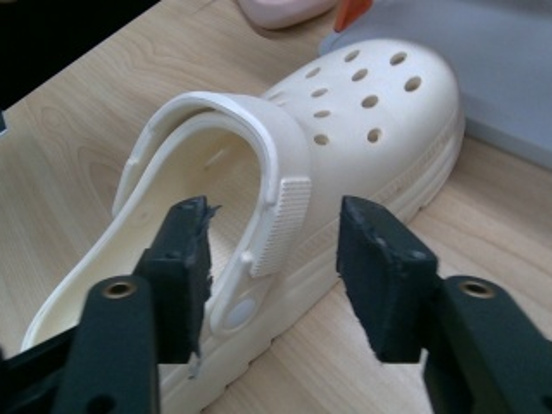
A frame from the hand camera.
Going straight from the strap seen at (285,207) to point (475,194) covers 13 centimetres.
In this photo, of the strap seen at (285,207) and point (283,100), the one closer to the camera is the strap seen at (285,207).
The depth gap between point (156,144) and the farther point (333,59) is 4 centimetres.
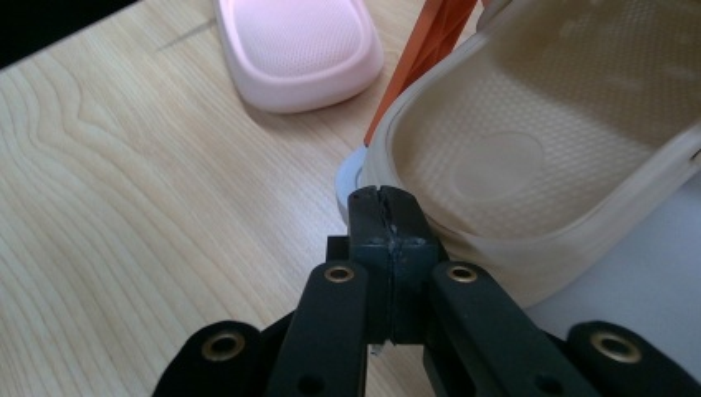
Going straight from point (40,81) to the cream clog seen at (546,156) covers 31 centimetres.
In this photo, of point (209,349) and the cream clog seen at (546,156), the one closer to the camera is point (209,349).
The depth gap between point (564,209) and the farther point (321,146) is 8 centimetres.
